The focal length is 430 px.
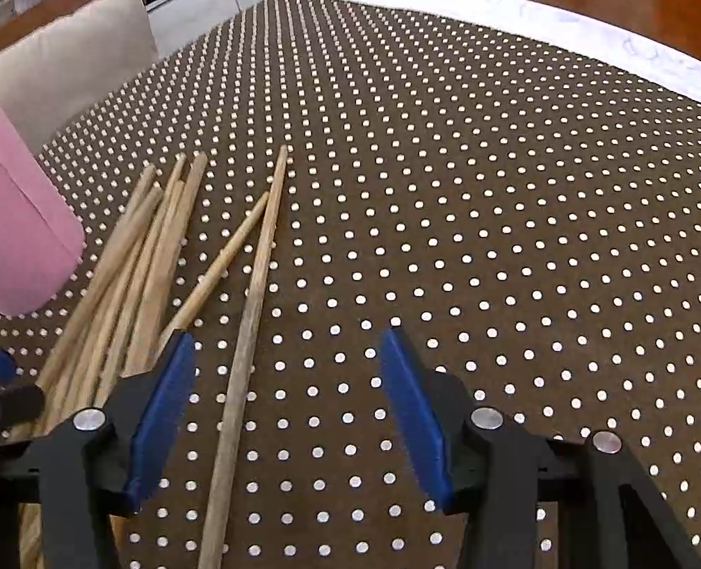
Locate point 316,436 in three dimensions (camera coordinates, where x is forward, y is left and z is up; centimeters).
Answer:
(14.9, 1.1, -5.5)

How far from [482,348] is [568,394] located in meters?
0.040

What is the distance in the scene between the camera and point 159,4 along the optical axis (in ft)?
2.806

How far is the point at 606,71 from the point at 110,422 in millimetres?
349

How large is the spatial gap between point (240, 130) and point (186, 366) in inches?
7.58

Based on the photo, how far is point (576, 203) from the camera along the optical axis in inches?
7.49

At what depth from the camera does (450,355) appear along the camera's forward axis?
0.160m

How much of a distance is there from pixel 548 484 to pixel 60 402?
0.189 meters

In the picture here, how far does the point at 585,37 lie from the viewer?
0.913 ft

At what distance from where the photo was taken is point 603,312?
0.519ft

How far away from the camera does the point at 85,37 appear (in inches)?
24.09

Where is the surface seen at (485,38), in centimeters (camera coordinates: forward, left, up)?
(28.9, -11.4, 18.8)

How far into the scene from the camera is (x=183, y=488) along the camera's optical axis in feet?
0.462

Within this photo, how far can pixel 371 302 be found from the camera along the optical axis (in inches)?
6.98

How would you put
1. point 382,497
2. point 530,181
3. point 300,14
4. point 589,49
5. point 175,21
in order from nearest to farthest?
point 382,497, point 530,181, point 589,49, point 300,14, point 175,21

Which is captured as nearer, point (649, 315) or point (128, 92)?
point (649, 315)

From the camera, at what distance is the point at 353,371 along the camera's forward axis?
0.530 feet

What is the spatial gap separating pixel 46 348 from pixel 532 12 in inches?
17.71

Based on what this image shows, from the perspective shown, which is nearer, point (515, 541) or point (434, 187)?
point (515, 541)

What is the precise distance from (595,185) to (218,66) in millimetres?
301

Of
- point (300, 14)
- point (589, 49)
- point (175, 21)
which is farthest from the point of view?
point (175, 21)

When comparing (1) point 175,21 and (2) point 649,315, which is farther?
(1) point 175,21

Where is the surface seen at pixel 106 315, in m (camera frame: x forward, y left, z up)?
(0.184, 0.117, -0.018)
